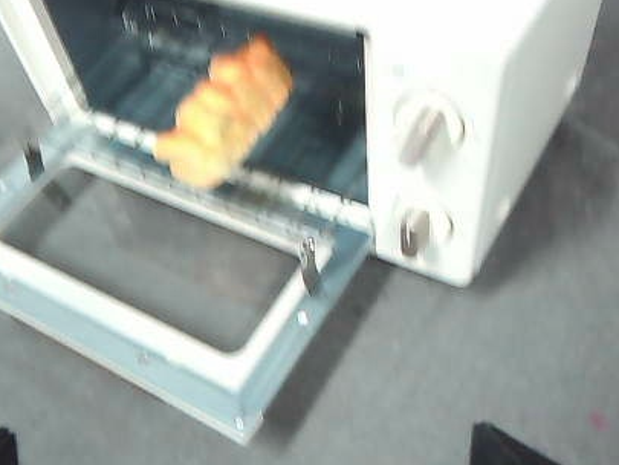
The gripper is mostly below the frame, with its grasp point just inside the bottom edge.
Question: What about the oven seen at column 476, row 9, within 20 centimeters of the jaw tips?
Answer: no

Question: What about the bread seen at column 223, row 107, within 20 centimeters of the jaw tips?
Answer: no

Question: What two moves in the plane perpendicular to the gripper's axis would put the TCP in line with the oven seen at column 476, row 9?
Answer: right 10.5 centimeters; up 7.4 centimeters

